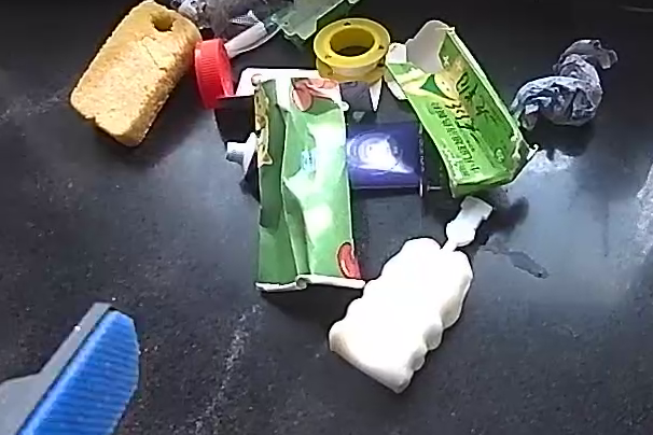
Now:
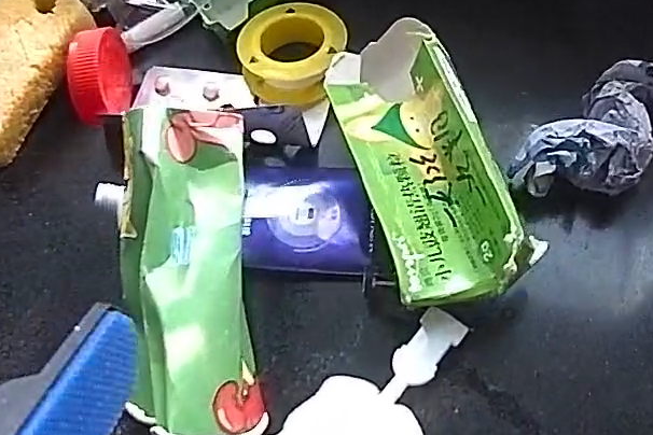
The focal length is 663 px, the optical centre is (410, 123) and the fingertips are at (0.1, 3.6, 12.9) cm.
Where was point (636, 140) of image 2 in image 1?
[589, 86]
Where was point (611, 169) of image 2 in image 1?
[575, 106]
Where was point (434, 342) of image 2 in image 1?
[472, 217]
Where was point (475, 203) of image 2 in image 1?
[490, 127]
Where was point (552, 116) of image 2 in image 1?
[533, 77]
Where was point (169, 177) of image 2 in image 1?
[297, 119]
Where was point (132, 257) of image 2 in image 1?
[270, 176]
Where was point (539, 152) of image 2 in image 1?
[526, 99]
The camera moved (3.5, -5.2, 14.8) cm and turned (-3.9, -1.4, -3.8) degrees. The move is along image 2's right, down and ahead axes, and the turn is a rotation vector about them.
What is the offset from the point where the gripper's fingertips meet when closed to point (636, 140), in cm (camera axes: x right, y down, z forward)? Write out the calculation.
Match in image 1: (589, 86)
Lens distortion: small
Without the rotation = (589, 86) rotated by (3.9, 1.4, 3.8) degrees = (611, 53)
Disparity in y = 53 - 140 = -87 px
Pixels from centre = 53 - 123 = -70 px
Depth = (focal length · move down - pixels from centre · move ahead) / disparity = (663 · (-5.2) - (-70) · 14.8) / (-87) = (-3447.6 - (-1036)) / (-87) = -2411.6 / (-87) = 27.7 cm
Right of the camera ≈ 9.9 cm
Down from the camera ≈ 0.7 cm
From the fingertips = (right, down, depth) - fingertips = (9.9, 0.7, 27.7) - (0.1, 3.6, 12.9) = (9.8, -2.9, 14.8) cm
If I closed now, would that point be between the fingertips? no
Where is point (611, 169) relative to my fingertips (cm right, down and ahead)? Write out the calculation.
Match in image 1: (575, 106)
Lens distortion: small
Without the rotation = (575, 106) rotated by (3.9, 1.4, 3.8) degrees = (595, 72)
Disparity in y = 72 - 169 = -97 px
Pixels from centre = 72 - 123 = -51 px
Depth = (focal length · move down - pixels from centre · move ahead) / disparity = (663 · (-5.2) - (-51) · 14.8) / (-97) = (-3447.6 - (-754.8)) / (-97) = -2692.8 / (-97) = 27.8 cm
Right of the camera ≈ 8.7 cm
Down from the camera ≈ 2.0 cm
From the fingertips = (right, down, depth) - fingertips = (8.7, 2.0, 27.8) - (0.1, 3.6, 12.9) = (8.6, -1.6, 14.9) cm
If I closed now, would that point be between the fingertips? no
